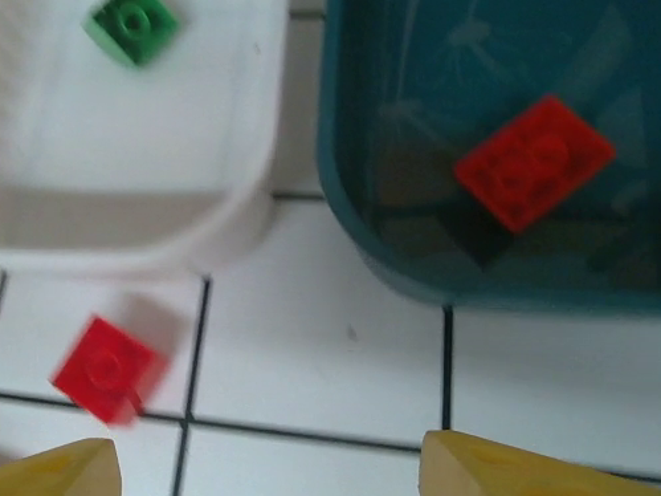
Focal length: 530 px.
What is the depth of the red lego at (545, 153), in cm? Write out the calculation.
Actual span ≈ 4.9 cm
Edge pixels: (483, 203), (585, 122)
Span in pixels = √((585 - 483)² + (203 - 122)²) = 130 px
Depth = focal length · actual span / span in pixels = 530 · 4.9 / 130 = 20.0 cm
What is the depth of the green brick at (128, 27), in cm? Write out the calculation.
Actual span ≈ 3.6 cm
Edge pixels: (104, 50), (159, 1)
Span in pixels = √((159 - 104)² + (50 - 1)²) = 74 px
Depth = focal length · actual span / span in pixels = 530 · 3.6 / 74 = 25.8 cm
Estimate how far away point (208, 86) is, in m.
0.254
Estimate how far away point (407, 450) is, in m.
0.193
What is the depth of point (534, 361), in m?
0.195
